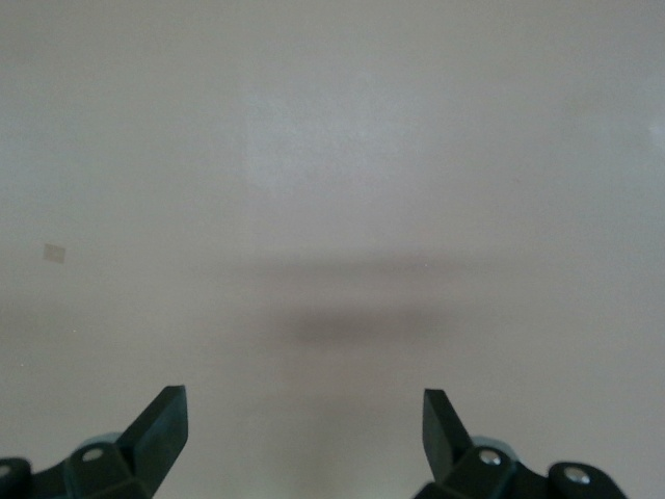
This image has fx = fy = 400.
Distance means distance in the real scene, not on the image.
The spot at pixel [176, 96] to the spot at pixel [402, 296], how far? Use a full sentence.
Measured in 3D, the distance from the spot at pixel [176, 96] to the spot at pixel [402, 296] is 41.7 cm.
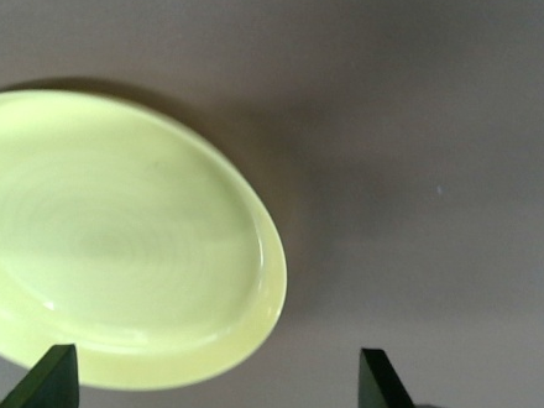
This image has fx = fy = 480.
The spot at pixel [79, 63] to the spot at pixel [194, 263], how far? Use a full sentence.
Measured in 3D, the distance from the spot at pixel [79, 63] to the spot at pixel [194, 263] is 10.9 cm.
